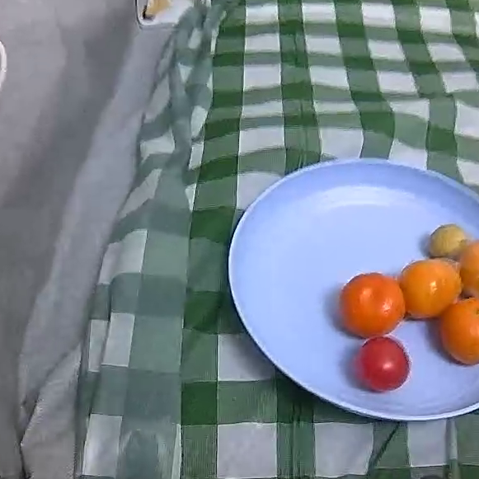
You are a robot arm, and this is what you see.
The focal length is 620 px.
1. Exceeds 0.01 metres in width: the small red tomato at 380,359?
Yes.
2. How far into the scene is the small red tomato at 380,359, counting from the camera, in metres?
Somewhere near 0.323 metres.
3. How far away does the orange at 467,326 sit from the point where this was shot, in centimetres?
Its depth is about 33.2 centimetres.
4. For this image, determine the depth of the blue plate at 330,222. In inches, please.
15.7 inches, roughly.
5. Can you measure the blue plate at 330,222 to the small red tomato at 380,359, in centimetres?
The distance is about 11.6 centimetres.
